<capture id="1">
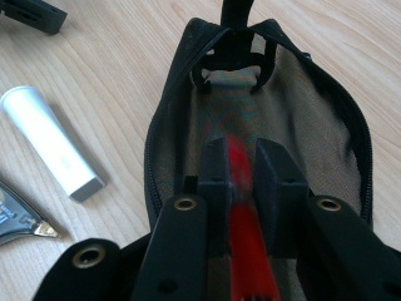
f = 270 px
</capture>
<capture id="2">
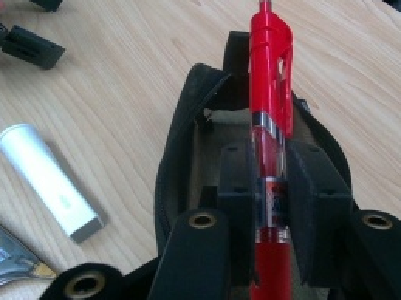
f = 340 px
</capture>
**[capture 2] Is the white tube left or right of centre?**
Left

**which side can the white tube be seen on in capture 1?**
Left

